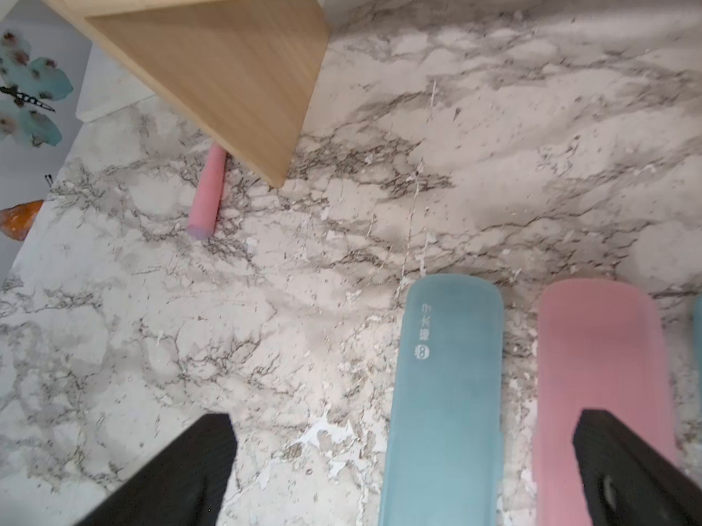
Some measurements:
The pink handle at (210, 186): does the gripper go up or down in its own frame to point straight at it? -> Down
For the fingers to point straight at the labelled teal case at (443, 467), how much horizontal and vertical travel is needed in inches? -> 1.3 in right, then 6.1 in down
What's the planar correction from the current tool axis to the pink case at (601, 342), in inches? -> 5.3 in right, then 3.3 in down
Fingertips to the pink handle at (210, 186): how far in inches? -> About 14.4 in
